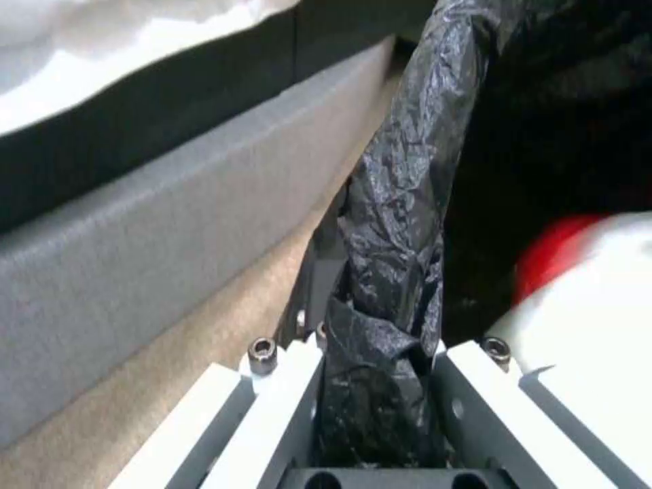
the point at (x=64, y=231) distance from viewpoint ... 11.2 in.
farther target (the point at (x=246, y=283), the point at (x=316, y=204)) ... The point at (x=316, y=204).
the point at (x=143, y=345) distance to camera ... 16.3 in.
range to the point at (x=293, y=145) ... 19.9 in.
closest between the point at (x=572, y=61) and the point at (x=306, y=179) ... The point at (x=572, y=61).
